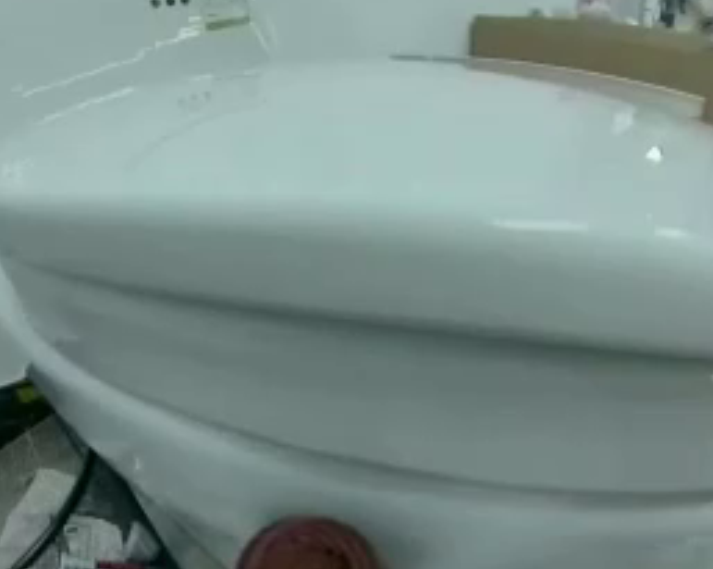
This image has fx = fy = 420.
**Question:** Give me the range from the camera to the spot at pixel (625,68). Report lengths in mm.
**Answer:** About 1148 mm.

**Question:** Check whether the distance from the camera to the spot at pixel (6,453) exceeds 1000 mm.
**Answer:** No.

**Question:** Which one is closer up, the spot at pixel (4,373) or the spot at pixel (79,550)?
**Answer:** the spot at pixel (79,550)

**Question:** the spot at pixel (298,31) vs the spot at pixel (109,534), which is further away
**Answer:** My answer is the spot at pixel (298,31).

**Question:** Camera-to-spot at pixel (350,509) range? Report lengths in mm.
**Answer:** 90 mm from the camera.

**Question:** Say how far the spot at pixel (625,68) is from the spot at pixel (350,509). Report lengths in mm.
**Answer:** Around 1518 mm.

